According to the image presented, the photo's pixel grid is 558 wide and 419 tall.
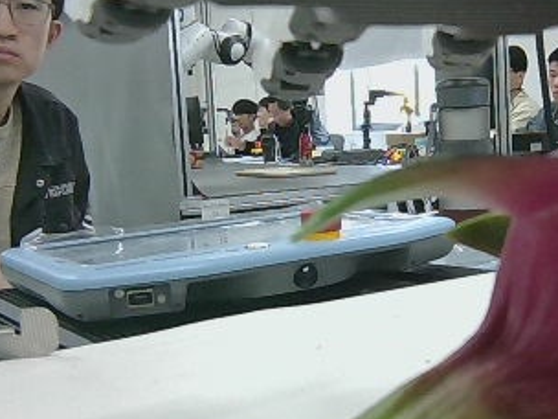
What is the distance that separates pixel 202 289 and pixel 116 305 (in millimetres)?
52

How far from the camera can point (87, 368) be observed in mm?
359

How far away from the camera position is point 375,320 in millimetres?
409

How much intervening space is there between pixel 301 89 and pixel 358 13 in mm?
98

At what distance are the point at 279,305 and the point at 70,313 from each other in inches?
5.02

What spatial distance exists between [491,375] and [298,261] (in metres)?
0.413

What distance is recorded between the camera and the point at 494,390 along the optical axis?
13.5 centimetres

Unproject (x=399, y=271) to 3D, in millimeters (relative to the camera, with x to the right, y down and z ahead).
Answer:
(88, 45, 615)

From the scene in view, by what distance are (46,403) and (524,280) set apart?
0.224 metres

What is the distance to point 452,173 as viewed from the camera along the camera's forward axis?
0.139 metres

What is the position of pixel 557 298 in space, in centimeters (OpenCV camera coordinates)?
(4.6, 1.5, 13.5)

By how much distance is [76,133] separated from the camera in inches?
60.32

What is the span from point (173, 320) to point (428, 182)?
397mm

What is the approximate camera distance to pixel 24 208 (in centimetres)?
141.6

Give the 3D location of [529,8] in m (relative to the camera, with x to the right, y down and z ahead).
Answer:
(0.027, -0.022, 0.091)

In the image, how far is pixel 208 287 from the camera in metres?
0.534

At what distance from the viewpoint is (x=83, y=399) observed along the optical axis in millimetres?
317

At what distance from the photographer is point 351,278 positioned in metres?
0.596
